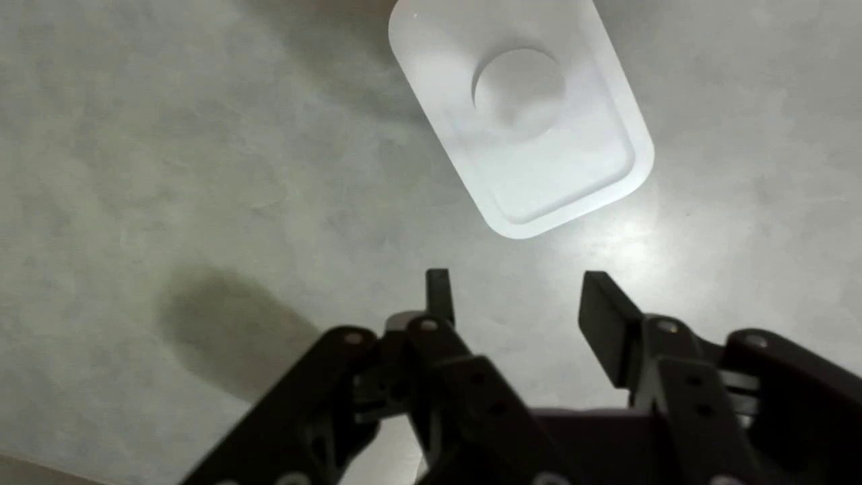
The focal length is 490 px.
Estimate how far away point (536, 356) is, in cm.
37.7
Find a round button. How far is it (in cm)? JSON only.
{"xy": [519, 95], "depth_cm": 30.4}
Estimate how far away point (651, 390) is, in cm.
10.4
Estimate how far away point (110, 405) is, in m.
0.48
